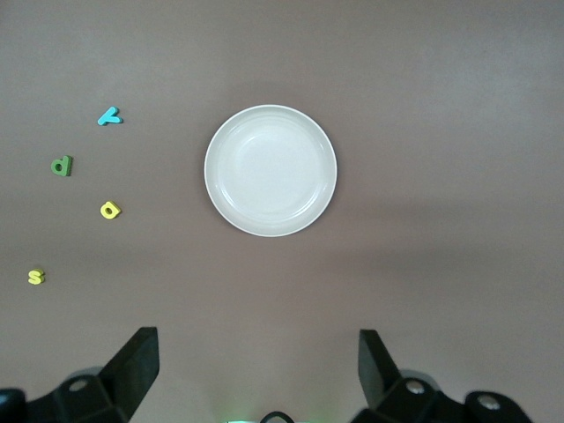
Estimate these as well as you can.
Input: From the hand camera, give the beige plate @ (270, 170)'s vertical offset from the gripper centerline. A rough figure will do. Tell me briefly.
Output: Target offset 8cm up.
Input: How far forward, along the gripper's axis, is the beige plate @ (270, 170) from the tips of the jaws? A rough figure will do. Tell me briefly.
Output: 38cm or so.
